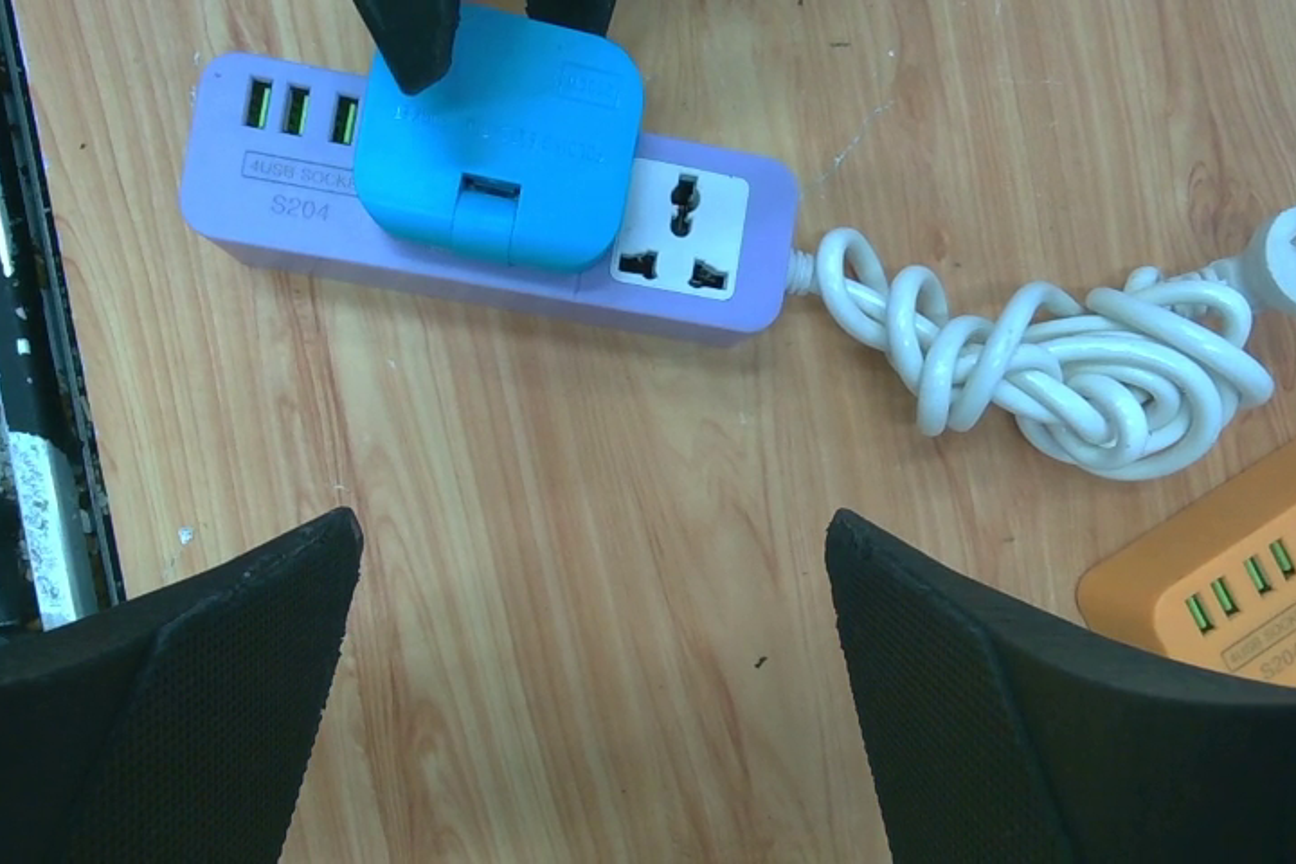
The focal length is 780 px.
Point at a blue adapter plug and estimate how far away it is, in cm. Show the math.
Location: (492, 157)
Opposite edges: (362, 109), (632, 162)
Span in pixels = sqrt((632 - 362)**2 + (162 - 109)**2) = 275 px
True span ~ 6.5 cm
Distance = focal length * true span / span in pixels = 780 * 6.5 / 275 = 18.4 cm
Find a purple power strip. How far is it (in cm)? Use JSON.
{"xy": [270, 198], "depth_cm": 19.5}
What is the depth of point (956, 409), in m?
0.213
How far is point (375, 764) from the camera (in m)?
0.226
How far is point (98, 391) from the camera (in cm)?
21.9
